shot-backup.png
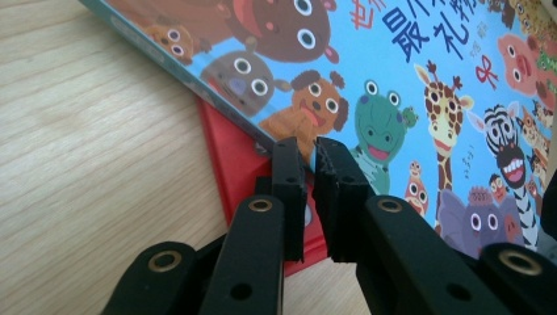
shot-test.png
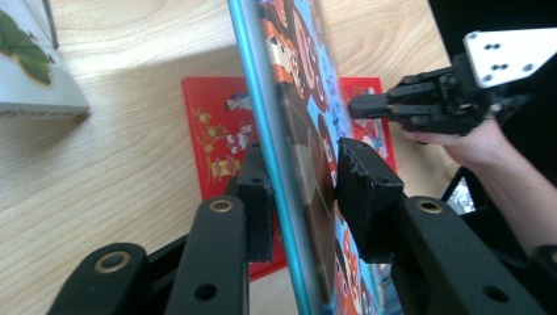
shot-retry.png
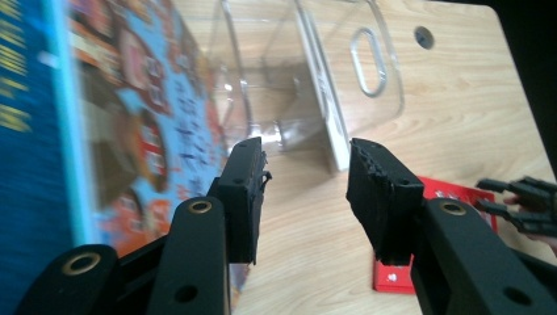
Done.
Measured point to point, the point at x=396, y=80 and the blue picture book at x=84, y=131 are 11 in apart.
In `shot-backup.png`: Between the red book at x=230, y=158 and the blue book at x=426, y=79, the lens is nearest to the red book.
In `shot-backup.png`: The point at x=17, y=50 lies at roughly 4 in from the camera.
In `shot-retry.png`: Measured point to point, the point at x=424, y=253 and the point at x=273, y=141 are 13 in apart.
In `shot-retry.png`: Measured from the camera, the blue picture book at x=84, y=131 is 4 in away.
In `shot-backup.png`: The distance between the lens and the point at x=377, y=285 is 3 in.
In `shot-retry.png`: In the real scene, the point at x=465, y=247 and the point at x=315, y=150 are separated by 14 in, point to point.
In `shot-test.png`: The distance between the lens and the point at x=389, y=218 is 3 in.
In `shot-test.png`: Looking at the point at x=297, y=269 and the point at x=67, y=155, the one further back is the point at x=67, y=155.
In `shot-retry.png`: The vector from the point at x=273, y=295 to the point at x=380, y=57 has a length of 12 in.
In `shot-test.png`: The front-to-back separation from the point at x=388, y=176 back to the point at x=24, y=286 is 4 in.
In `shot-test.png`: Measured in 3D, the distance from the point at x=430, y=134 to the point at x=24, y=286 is 15 in.
